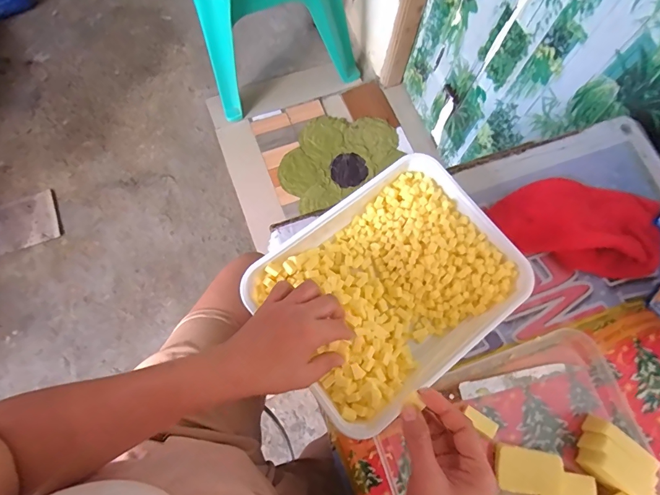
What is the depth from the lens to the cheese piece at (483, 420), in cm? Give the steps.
Edge pixels: (463, 410), (496, 433)
Real span across the view ≈ 4.8 cm
Span in pixels = √((496 − 463)² + (433 − 410)²) = 40 px
Focal length ≈ 380 px
Depth = focal length × real span / span in pixels = 380 × 4.8 / 40 = 45.6 cm
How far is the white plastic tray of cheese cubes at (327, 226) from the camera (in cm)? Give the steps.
Edge pixels: (310, 388), (510, 240)
Real span across the view ≈ 30.9 cm
Span in pixels = √((510 − 310)² + (388 − 240)²) = 249 px
Depth = focal length × real span / span in pixels = 380 × 30.9 / 249 = 47.2 cm
